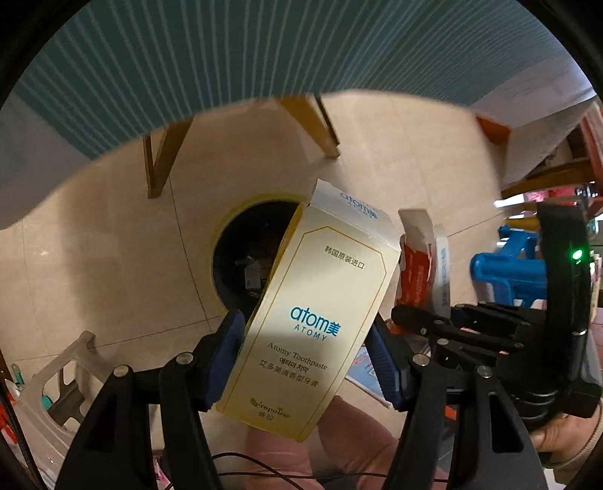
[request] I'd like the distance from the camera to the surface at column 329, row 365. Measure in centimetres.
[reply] It's 8.7 centimetres away.
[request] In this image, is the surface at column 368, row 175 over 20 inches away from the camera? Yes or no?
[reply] yes
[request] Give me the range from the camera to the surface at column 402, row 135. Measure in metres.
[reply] Looks like 0.644 metres.
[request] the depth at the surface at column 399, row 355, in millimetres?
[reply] Somewhere near 75 millimetres.
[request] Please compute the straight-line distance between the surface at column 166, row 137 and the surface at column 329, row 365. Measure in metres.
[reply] Around 0.341 metres, point to point.
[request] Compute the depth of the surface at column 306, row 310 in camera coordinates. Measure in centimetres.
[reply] Its depth is about 8.8 centimetres.
